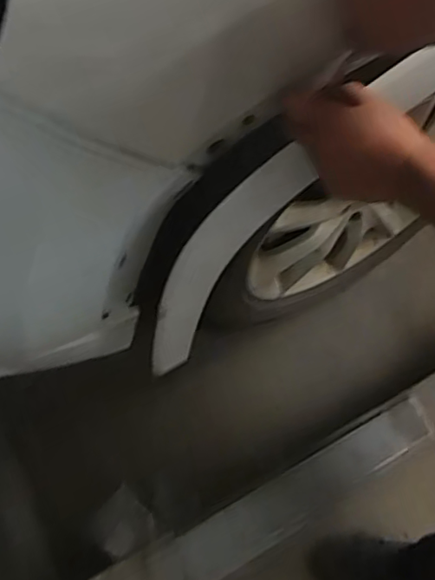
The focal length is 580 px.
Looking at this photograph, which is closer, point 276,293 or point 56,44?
point 56,44

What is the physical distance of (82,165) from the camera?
47.4 centimetres

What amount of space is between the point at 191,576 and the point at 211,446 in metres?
0.22

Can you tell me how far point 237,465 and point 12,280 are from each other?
639mm

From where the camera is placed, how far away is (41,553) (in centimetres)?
161.8

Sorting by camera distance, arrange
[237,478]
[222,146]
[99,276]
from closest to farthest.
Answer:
1. [222,146]
2. [99,276]
3. [237,478]

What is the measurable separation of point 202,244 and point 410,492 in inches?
25.42

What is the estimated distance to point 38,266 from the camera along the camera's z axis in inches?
22.81

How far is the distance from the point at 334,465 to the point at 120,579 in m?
0.37

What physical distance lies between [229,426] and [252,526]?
206 millimetres

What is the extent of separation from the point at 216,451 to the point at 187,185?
69.0cm

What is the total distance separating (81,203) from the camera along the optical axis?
51.9cm

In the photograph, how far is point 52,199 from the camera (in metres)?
0.50

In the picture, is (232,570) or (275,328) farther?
(275,328)

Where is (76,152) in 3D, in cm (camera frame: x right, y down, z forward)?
(-10.7, -10.9, 45.9)

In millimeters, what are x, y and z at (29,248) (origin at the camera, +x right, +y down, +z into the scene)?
(-167, -41, 549)

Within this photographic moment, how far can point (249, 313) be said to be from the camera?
1.04 m

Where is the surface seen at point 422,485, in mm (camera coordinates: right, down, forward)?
(333, 310, 943)

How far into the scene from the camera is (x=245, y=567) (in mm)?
995

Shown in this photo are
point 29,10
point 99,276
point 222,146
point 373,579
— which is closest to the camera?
point 29,10

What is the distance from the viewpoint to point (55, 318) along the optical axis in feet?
2.34

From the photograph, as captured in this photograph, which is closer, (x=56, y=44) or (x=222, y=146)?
(x=56, y=44)

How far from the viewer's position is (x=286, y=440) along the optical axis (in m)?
1.11
